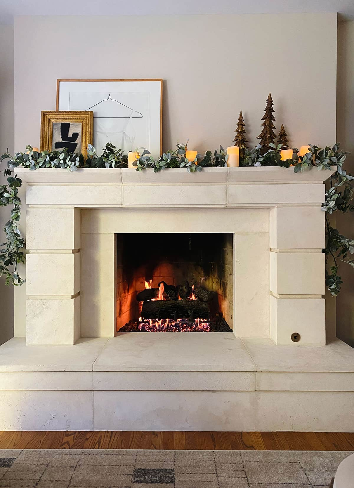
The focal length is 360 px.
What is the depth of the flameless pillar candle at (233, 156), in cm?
204.9
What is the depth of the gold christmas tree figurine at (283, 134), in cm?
220.3
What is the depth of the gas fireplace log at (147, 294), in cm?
271.3
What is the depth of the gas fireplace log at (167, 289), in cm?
272.3
